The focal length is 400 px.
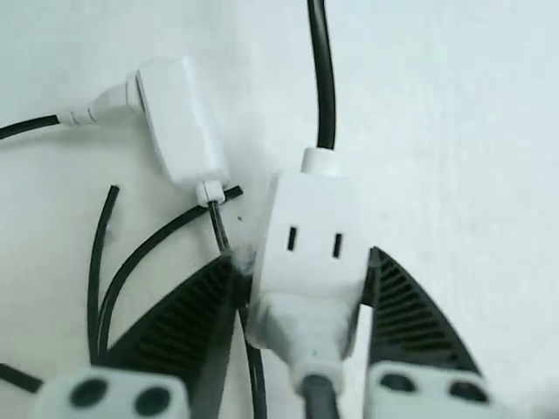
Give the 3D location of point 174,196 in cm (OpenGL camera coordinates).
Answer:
(-4.3, 0.3, -17.1)

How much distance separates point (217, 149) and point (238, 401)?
9.9 centimetres

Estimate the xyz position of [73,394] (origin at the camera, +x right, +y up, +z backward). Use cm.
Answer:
(-3.6, -3.4, -7.1)

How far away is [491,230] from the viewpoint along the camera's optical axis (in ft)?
0.530

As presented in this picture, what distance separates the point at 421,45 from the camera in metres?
0.178

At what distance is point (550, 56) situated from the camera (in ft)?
0.574

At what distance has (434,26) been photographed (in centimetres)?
18.0

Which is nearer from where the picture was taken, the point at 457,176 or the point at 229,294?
the point at 229,294

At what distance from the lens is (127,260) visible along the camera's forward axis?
0.547 feet

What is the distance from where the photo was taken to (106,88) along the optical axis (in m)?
0.183

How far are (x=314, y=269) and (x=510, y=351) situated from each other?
9.8cm

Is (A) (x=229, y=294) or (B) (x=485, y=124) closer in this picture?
(A) (x=229, y=294)

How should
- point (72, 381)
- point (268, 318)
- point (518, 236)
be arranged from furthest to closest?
1. point (518, 236)
2. point (268, 318)
3. point (72, 381)

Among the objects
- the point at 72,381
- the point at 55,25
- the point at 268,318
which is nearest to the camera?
the point at 72,381

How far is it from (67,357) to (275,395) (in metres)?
0.086

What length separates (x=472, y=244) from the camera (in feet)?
0.528

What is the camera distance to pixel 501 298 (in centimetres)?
15.6

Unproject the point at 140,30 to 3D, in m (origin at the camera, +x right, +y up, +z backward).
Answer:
(-0.063, 0.081, -0.186)

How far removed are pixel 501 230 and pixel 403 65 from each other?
0.268 feet

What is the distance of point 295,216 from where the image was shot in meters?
0.112

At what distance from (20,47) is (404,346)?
210 mm

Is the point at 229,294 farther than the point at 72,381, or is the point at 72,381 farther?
the point at 229,294

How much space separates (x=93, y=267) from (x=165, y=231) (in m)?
0.033
